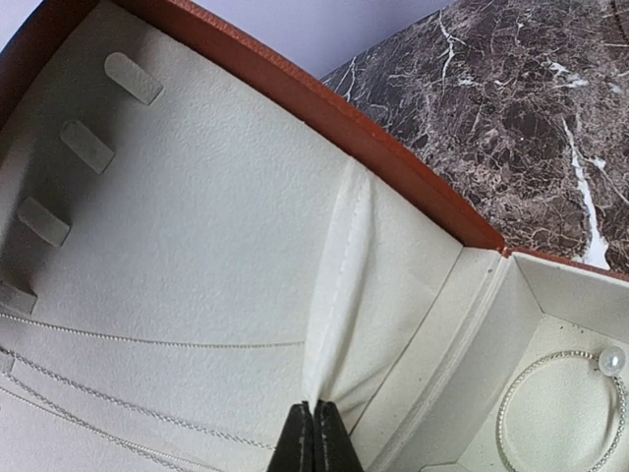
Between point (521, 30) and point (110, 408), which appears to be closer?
point (110, 408)

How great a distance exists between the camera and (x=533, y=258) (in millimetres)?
86

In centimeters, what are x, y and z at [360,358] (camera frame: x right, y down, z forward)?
(1.8, 4.0, 10.6)

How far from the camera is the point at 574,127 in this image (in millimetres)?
156

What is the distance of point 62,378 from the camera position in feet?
0.30

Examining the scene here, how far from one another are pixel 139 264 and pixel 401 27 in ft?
1.92

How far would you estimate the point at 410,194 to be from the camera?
0.338ft

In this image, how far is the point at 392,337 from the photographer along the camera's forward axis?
0.11 metres

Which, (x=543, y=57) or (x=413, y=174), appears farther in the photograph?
(x=543, y=57)

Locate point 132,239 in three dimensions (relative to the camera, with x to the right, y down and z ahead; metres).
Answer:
(-0.052, 0.001, 0.093)

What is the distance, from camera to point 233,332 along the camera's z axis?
0.334 feet

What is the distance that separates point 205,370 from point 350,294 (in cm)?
5.3

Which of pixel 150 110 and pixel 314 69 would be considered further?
pixel 314 69

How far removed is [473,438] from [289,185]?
13.4 centimetres

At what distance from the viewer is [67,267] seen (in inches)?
3.45

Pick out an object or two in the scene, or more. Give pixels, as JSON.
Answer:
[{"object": "pearl bracelet", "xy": [560, 413]}]

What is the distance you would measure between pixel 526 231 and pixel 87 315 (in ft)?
0.67

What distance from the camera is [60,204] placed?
0.276ft
